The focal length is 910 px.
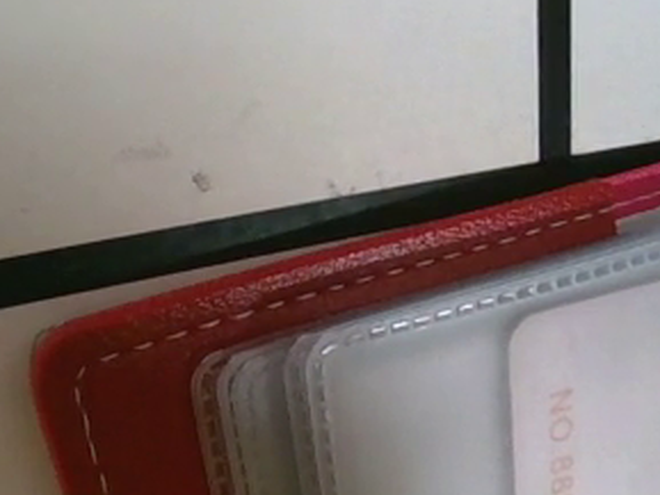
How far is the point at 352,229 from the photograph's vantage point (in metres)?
0.085

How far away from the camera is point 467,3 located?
8.5 cm

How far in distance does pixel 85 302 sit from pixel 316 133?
0.025 metres

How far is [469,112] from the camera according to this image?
0.286 ft

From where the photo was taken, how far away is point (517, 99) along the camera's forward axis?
8.9 centimetres

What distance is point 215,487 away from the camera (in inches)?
3.12

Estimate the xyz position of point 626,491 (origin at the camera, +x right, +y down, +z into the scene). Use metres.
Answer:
(0.031, 0.026, 0.092)

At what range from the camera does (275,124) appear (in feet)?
0.261

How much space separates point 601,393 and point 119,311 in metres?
0.047

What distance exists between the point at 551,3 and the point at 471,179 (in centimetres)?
1.8

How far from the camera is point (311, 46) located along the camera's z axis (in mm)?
80

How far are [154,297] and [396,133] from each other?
27mm

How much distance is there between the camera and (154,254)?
0.077m

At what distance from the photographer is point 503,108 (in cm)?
8.9

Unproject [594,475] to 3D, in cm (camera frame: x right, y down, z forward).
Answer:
(2.7, 2.3, 9.0)

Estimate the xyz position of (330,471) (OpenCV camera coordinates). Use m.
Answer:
(0.000, 0.020, 0.079)

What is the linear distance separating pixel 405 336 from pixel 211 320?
0.056 ft
